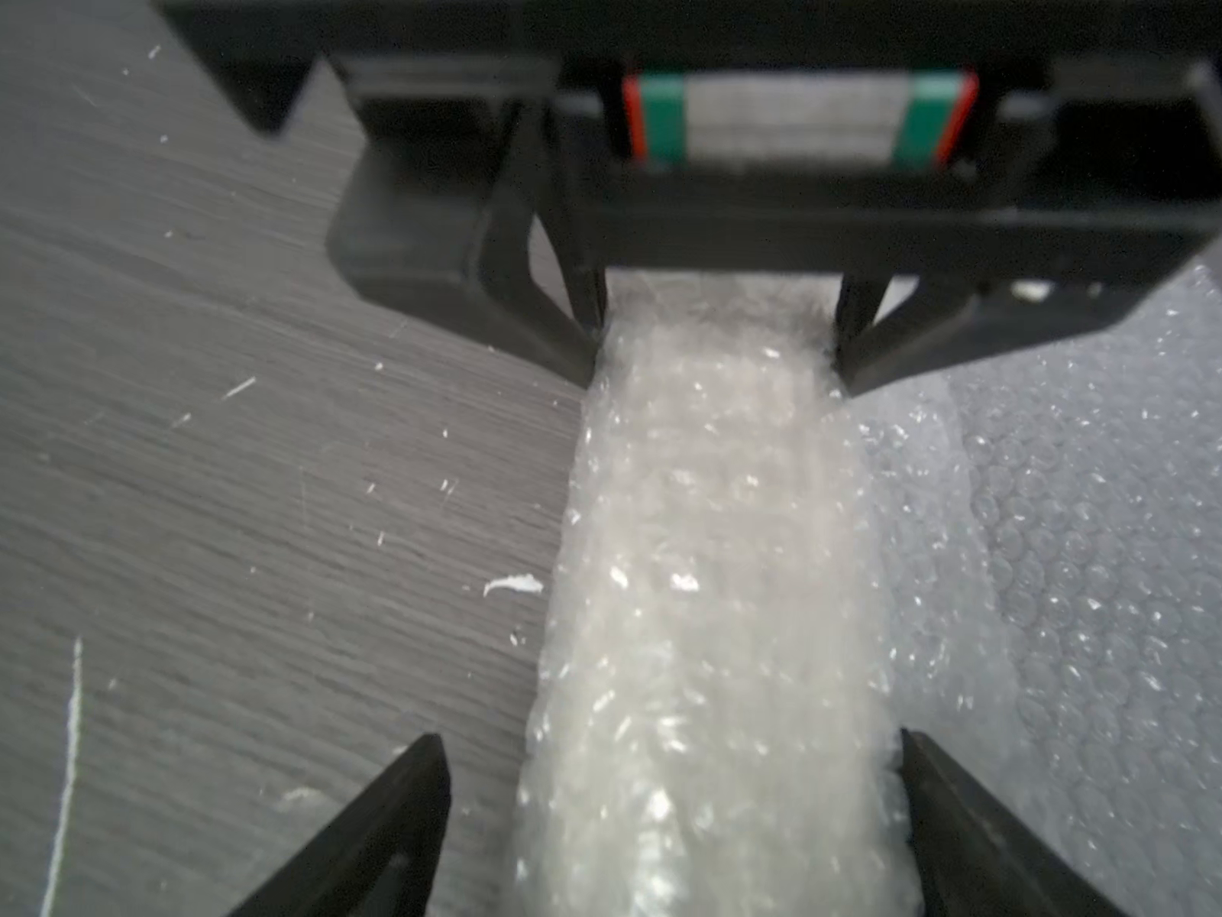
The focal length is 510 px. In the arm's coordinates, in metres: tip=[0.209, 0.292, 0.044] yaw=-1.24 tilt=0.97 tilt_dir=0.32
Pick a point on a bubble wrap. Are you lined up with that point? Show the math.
Bubble wrap: at (709, 788)
Where the gripper would land if lowered vertically: (685, 755)
Offset right in the image ~ 0.003 m
Offset up in the image ~ -0.004 m
Image right, in the arm's axes = (cos(yaw), sin(yaw)) = (cos(-1.24), sin(-1.24)) = (0.325, -0.946)
Image up, in the arm's axes = (-sin(yaw), cos(yaw)) = (0.946, 0.325)
Move = offset right * image right + offset up * image up = 0.003 * (0.325, -0.946) + (-0.004) * (0.946, 0.325) = (-0.003, -0.004) m
New position = tip + move = (0.209, 0.292) + (-0.003, -0.004) = (0.206, 0.288) m
Length of the move = sqrt((-0.003)**2 + (-0.004)**2) = 0.005 m
Lined up (within 0.02 m)? 0.005 < 0.02, so yes
